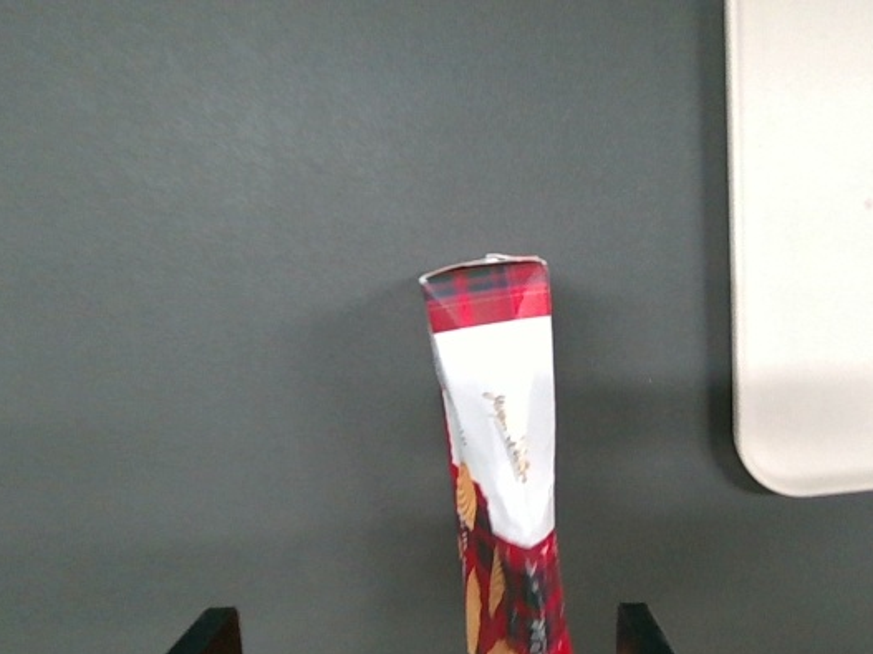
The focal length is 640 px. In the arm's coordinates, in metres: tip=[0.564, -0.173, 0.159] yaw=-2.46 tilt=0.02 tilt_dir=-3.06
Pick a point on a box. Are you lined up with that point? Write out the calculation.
Box: pixel (502, 497)
Spot straight below the gripper: (440, 457)
Gap right in the picture ≈ 0.023 m
Gap up in the picture ≈ 0.014 m (measured parallel to the ground, though from here the point appears below the landing spot)
Picture right, in the arm's axes = (cos(yaw), sin(yaw)) = (cos(-2.46), sin(-2.46)) = (-0.777, -0.630)
Picture up, in the arm's axes = (-sin(yaw), cos(yaw)) = (0.630, -0.777)
Move = gap right * picture right + gap up * picture up = 0.023 * (-0.777, -0.630) + 0.014 * (0.630, -0.777) = (-0.009, -0.025) m
Target = tip + move = (0.564, -0.173) + (-0.009, -0.025) = (0.555, -0.198) m
Distance to move = sqrt((-0.009)^2 + (-0.025)^2) = 0.027 m
Lined up (within 0.02 m)? 0.027 >= 0.02, so no
